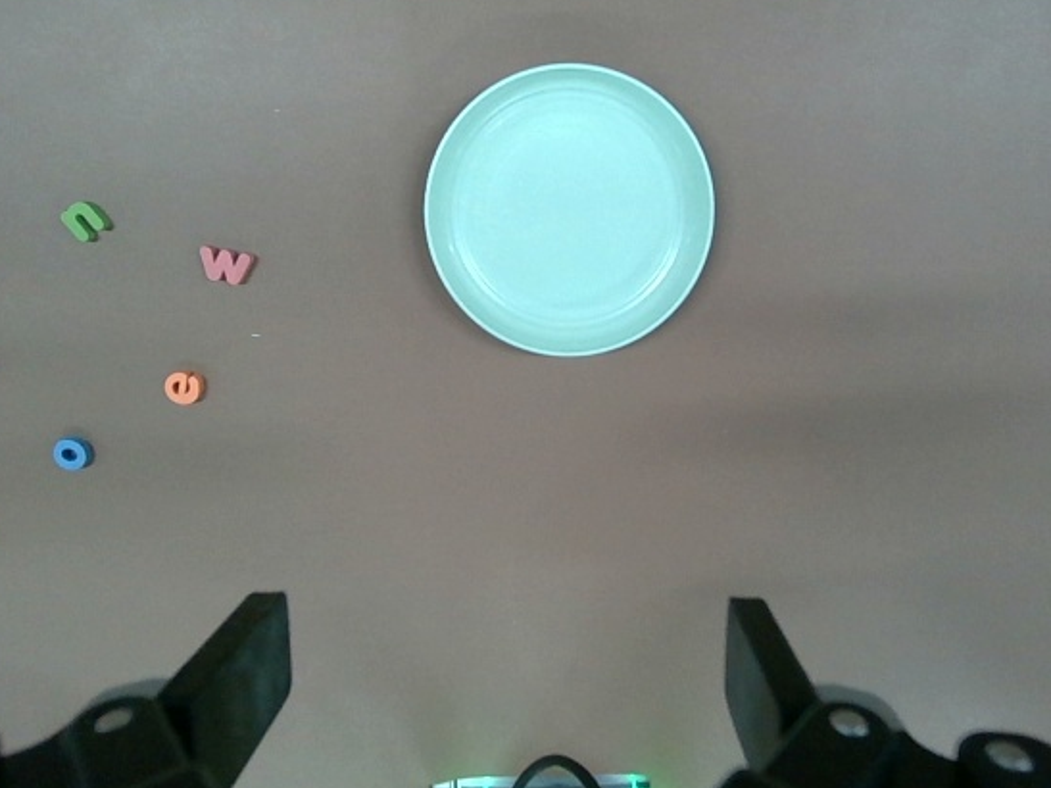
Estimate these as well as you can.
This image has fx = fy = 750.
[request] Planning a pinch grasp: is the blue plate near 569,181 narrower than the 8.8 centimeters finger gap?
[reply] no
